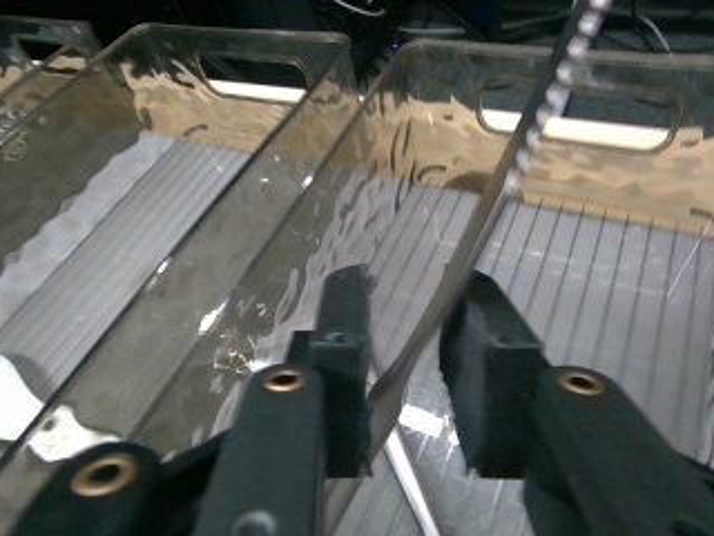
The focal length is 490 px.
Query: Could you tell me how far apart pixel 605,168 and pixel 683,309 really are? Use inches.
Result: 3 inches
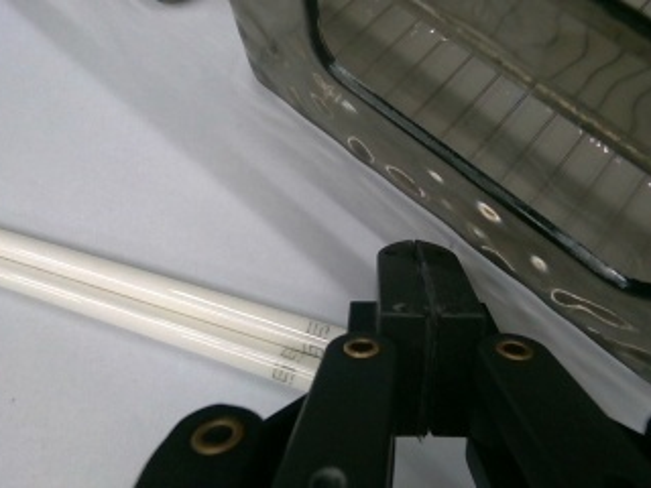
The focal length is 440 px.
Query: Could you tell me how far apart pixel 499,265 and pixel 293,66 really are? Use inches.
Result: 3 inches
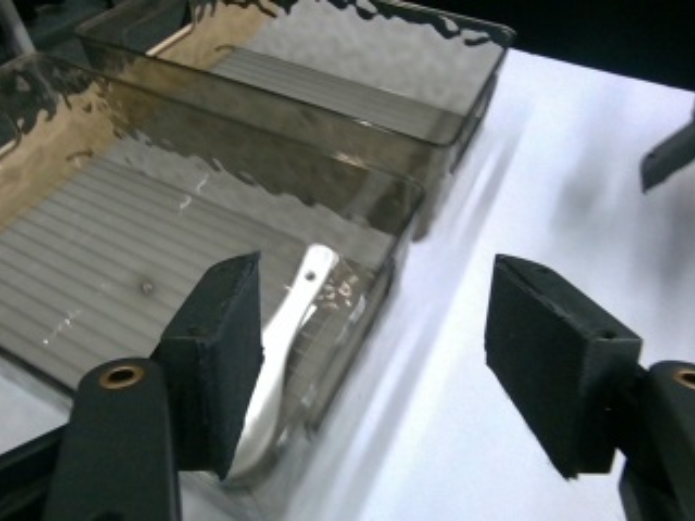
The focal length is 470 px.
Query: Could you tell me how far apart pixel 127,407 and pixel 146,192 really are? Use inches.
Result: 11 inches
